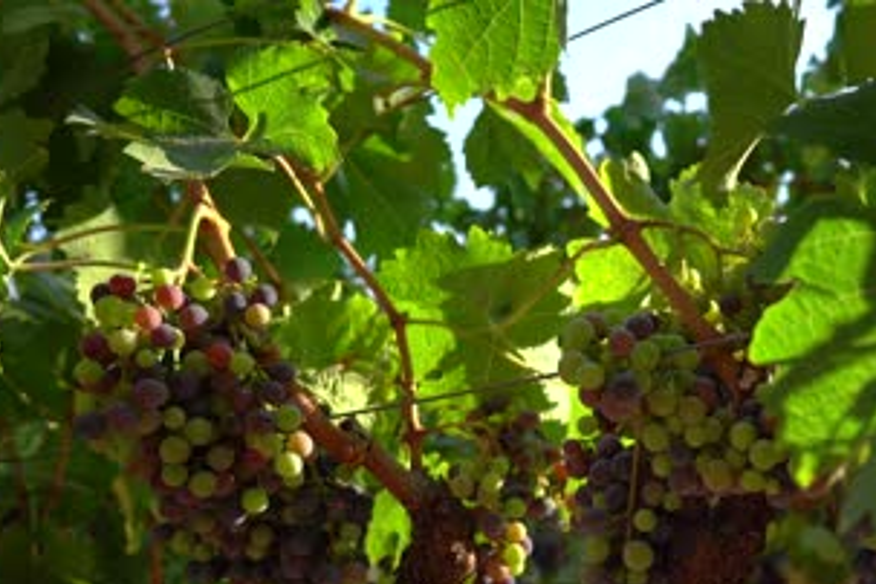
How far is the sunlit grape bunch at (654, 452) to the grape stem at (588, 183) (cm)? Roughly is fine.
Roughly 13 cm.
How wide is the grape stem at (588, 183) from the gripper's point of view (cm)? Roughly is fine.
Roughly 1 cm.
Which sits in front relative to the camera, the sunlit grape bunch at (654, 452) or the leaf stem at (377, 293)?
The sunlit grape bunch.
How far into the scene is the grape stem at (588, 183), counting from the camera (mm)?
Roughly 1087 mm.
